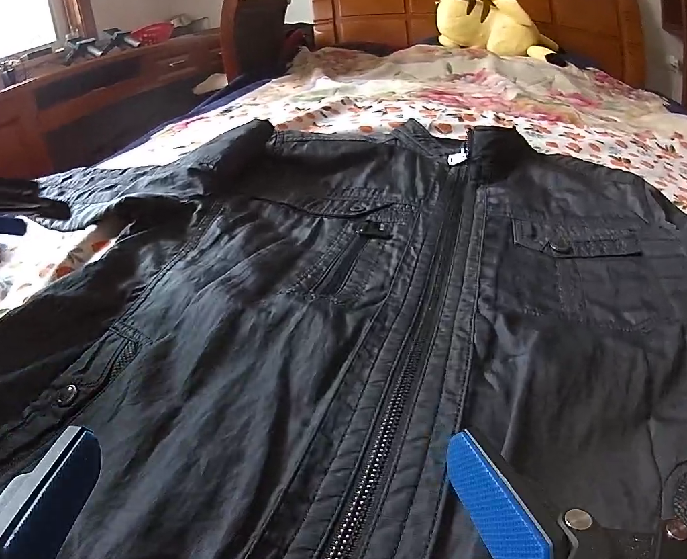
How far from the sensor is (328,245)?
32.0 cm

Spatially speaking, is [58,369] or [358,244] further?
[358,244]

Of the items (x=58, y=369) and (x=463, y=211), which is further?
(x=463, y=211)

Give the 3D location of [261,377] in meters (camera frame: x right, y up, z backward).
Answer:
(-0.041, -0.050, -0.203)

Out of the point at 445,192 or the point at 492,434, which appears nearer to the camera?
the point at 492,434

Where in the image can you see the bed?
[677, 158]

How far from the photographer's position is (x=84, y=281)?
0.27 m

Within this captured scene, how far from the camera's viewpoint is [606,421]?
16.5cm

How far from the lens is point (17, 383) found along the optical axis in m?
0.18

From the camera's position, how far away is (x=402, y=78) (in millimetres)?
1146

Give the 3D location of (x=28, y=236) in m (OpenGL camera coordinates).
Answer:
(-0.406, 0.067, -0.424)

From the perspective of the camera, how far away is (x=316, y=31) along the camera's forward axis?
5.064 feet

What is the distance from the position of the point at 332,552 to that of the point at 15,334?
23.1 centimetres

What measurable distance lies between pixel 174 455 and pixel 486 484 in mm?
131

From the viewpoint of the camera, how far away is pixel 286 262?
30.1cm

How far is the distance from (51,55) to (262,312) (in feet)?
5.25

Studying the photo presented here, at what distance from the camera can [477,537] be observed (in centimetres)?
12.5
